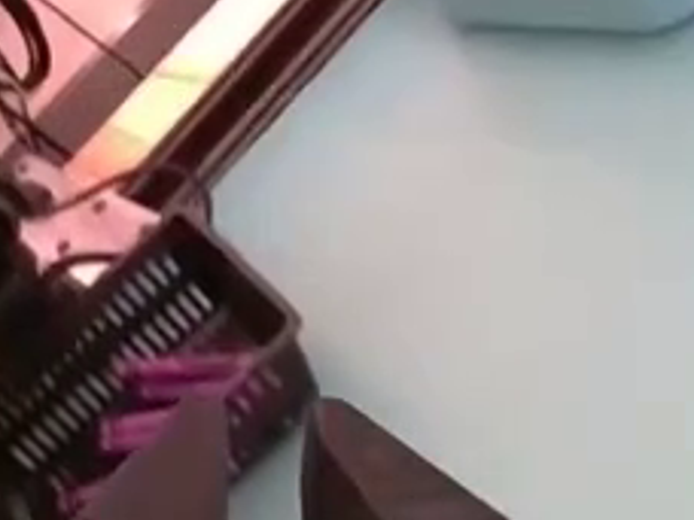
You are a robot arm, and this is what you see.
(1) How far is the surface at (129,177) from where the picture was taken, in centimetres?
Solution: 52.6 cm
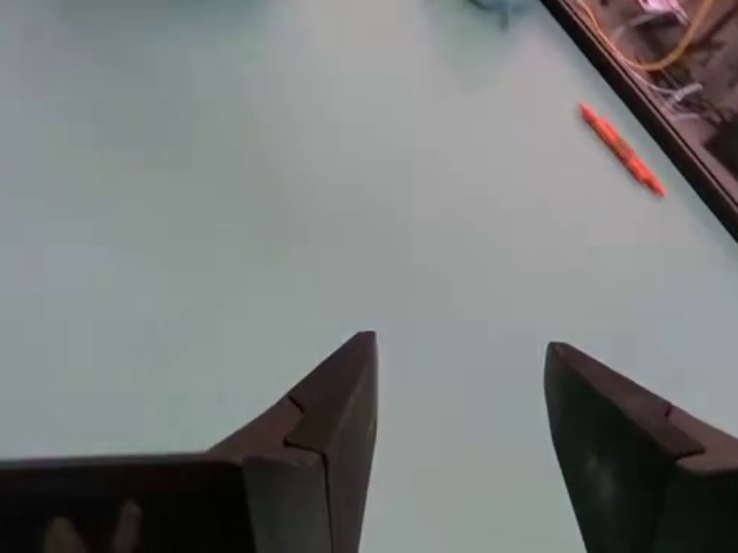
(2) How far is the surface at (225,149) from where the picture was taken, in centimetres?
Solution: 29.5 cm
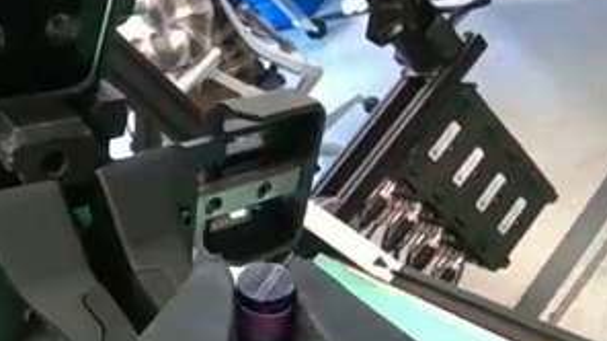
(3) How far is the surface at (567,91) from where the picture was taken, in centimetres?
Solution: 201.5 cm
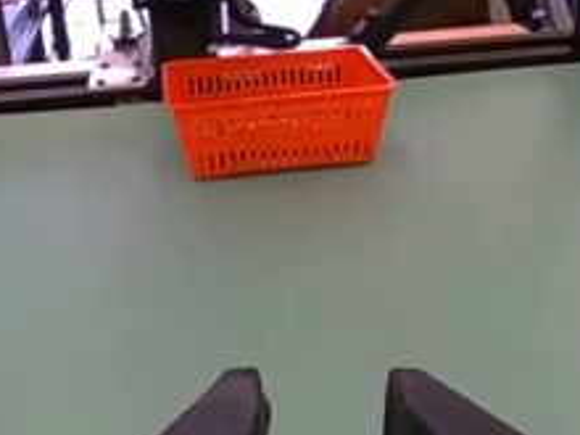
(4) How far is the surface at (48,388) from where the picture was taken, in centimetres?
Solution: 37.1 cm
